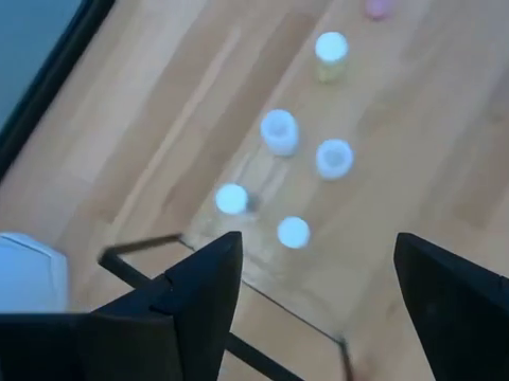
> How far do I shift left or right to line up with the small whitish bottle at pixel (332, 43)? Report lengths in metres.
right: 0.029 metres
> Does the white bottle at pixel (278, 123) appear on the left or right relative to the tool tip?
left
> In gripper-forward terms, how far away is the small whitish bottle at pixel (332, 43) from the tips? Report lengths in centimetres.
around 23.3 centimetres
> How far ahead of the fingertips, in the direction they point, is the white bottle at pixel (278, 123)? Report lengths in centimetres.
around 20.8 centimetres
